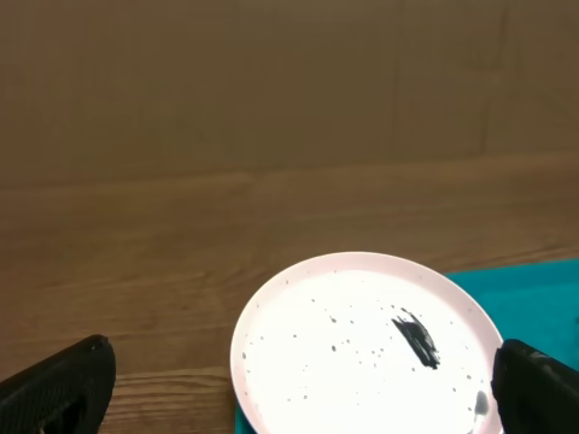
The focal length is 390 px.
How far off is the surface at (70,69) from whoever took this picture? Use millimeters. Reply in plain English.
From where the picture was taken, the surface at (70,69) is about 542mm away.

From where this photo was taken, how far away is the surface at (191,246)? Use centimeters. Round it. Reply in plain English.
The camera sees the surface at (191,246) at a depth of 44cm.

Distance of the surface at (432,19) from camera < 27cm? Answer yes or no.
no

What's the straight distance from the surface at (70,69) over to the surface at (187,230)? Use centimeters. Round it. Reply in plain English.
As the crow flies, the surface at (70,69) to the surface at (187,230) is 29cm.

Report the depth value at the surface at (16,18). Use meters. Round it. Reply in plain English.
Measured from the camera, the surface at (16,18) is 0.51m away.

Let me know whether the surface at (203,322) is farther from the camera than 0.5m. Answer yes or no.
no

